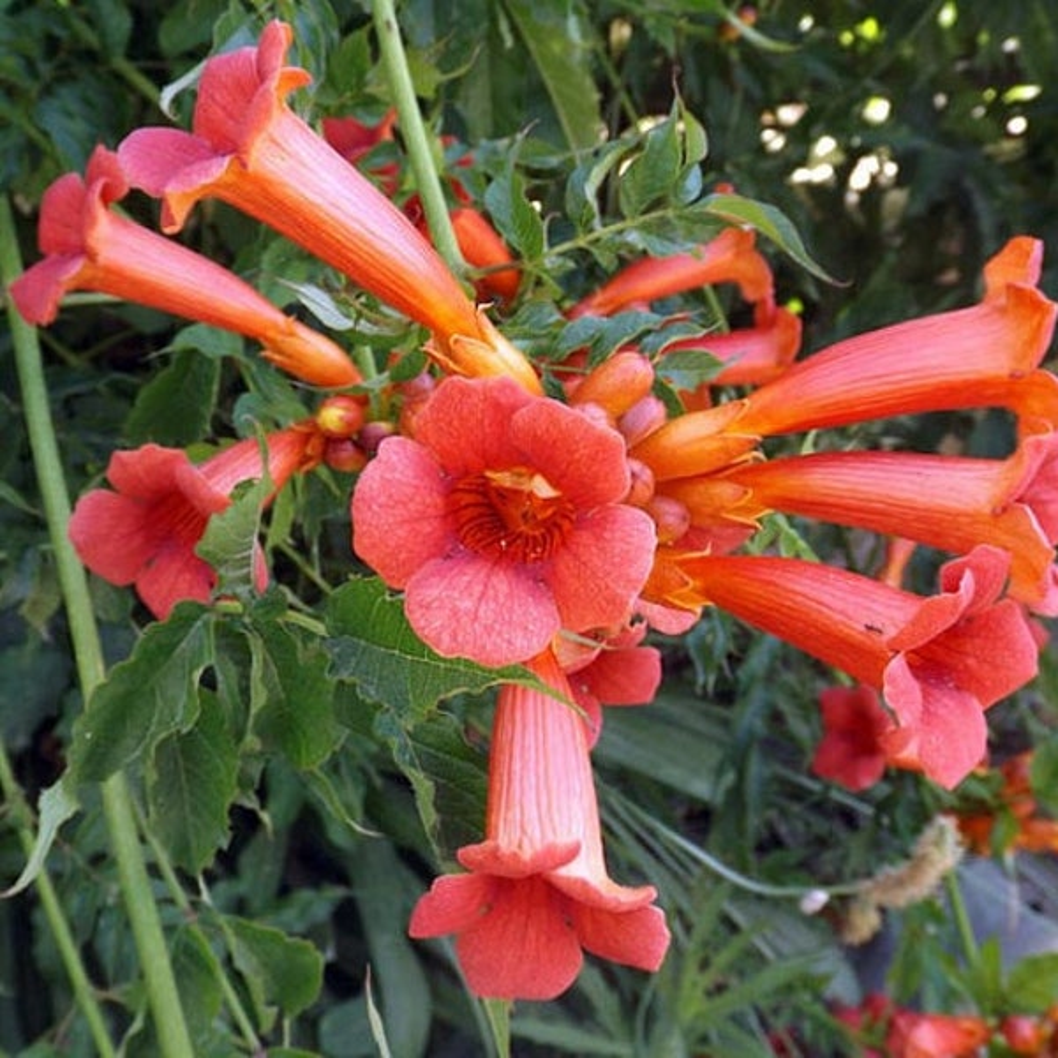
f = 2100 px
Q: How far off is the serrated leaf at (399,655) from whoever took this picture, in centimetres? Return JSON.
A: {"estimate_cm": 35.5}
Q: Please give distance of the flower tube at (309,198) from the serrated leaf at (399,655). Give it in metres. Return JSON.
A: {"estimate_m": 0.085}
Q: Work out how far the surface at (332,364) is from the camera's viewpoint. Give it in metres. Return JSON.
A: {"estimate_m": 0.427}
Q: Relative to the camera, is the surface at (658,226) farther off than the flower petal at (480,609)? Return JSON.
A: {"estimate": true}
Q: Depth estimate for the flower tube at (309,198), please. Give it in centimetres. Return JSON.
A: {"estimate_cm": 37.7}
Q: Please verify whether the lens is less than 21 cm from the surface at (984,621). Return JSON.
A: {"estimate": false}
